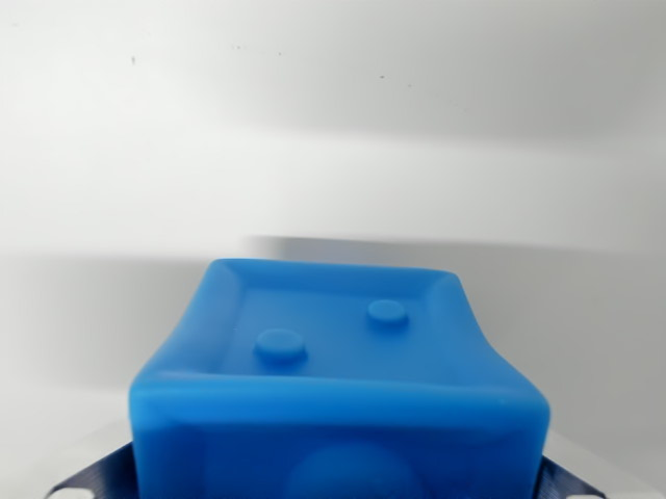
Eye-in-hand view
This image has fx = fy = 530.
Please report the distance between the lens and the spot at pixel [468, 189].
a) 260 mm
b) 125 mm
c) 181 mm
-> b
Could you estimate how far the spot at pixel [575, 338] is from the camera?
a) 219 mm
b) 85 mm
c) 137 mm
d) 53 mm
-> c
The spot at pixel [388, 111] is how far from the camera?
a) 179 mm
b) 81 mm
c) 120 mm
-> c
Is it more than 60 mm from the camera to the spot at pixel [527, 33]?
a) No
b) Yes
-> b
what is distance of the spot at pixel [423, 474] to the camera
a) 335 mm
b) 78 mm
c) 38 mm
d) 162 mm
-> b
Quick one: depth of the spot at pixel [230, 323]?
a) 92 mm
b) 45 mm
c) 22 mm
-> a
Say the depth of the spot at pixel [449, 143].
a) 122 mm
b) 66 mm
-> a
